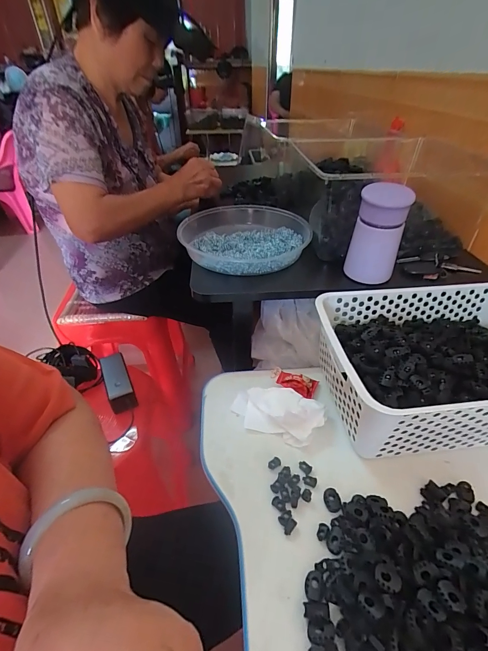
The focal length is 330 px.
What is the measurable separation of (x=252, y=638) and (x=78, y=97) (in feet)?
2.938

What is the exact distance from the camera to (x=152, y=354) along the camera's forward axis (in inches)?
39.88

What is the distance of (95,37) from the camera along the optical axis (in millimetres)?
738

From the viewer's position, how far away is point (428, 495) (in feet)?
1.155

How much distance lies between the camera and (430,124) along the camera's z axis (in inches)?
33.20

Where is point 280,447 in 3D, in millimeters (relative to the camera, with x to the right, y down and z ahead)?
(45, 149, 400)

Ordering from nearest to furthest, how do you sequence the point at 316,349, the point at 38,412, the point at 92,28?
the point at 38,412 → the point at 316,349 → the point at 92,28

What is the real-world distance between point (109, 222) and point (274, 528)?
1.833 ft

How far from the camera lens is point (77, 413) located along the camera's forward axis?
1.051 feet

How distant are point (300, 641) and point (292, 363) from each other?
34.3 cm

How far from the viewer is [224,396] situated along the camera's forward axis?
18.32 inches

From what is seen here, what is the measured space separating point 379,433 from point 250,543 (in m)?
0.174

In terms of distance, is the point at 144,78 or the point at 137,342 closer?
the point at 144,78

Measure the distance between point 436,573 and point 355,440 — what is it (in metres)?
0.137

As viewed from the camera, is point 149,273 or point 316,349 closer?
point 316,349

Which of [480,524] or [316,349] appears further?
[316,349]

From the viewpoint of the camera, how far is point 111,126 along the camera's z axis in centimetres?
76.9

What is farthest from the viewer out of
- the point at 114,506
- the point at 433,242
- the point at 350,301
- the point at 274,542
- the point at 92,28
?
the point at 92,28

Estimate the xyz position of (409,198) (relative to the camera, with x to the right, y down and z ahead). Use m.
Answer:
(0.224, -0.171, 0.442)

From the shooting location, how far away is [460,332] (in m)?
0.508

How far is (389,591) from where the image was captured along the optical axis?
0.880 ft

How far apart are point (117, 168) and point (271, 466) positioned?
72.6 cm

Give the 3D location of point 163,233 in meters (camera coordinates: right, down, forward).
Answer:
(-0.222, -0.254, 0.900)
